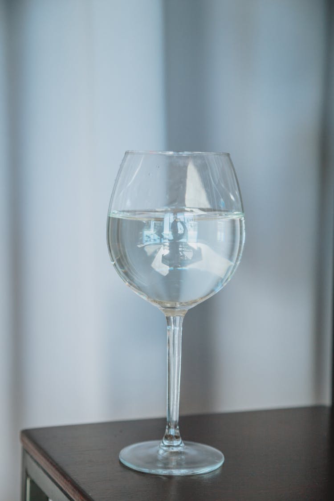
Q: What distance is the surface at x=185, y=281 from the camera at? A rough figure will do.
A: It's 27 in away.
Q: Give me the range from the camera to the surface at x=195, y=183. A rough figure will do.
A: About 27 in from the camera.
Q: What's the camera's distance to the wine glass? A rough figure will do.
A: I'd estimate 27 in.
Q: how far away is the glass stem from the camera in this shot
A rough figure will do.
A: Looks like 28 in.
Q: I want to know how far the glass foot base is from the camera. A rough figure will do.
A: 28 in.
